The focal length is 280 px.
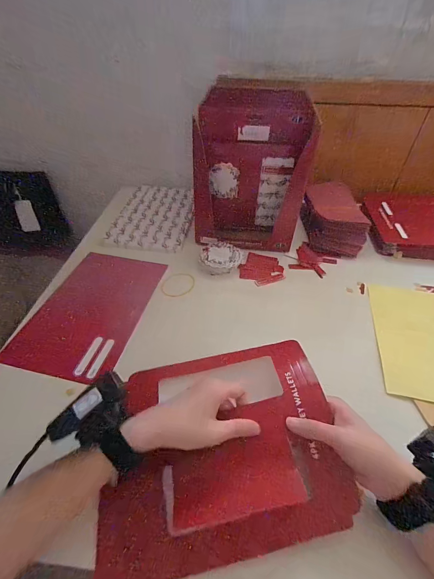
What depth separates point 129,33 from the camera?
0.560 metres

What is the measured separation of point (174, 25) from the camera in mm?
577

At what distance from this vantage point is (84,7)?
1.634 ft

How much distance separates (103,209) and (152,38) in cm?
36.7

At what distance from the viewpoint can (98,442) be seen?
26.0cm

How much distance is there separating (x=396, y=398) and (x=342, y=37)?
26.65 inches

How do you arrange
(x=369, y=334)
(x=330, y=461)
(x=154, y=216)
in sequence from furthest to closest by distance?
1. (x=154, y=216)
2. (x=369, y=334)
3. (x=330, y=461)

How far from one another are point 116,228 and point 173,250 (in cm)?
15.4

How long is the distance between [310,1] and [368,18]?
0.117m

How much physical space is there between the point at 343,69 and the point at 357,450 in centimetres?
71.1

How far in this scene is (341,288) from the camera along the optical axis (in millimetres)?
519

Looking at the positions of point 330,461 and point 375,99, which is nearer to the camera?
point 330,461

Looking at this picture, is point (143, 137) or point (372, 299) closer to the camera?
point (372, 299)

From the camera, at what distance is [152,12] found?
1.812 ft

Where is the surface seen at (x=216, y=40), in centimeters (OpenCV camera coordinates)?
(0.0, -52.9, 60.0)

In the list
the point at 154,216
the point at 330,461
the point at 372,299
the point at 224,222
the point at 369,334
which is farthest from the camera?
the point at 154,216

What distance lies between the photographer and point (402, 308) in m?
0.489

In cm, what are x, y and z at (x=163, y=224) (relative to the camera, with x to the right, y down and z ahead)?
(-12.3, -15.0, 64.5)

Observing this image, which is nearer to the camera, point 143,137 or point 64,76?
point 64,76

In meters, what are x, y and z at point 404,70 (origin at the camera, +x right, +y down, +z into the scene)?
(0.389, -0.454, 0.585)

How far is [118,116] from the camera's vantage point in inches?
25.33

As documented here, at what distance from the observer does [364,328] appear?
454 mm

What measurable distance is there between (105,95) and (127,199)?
21.7 cm
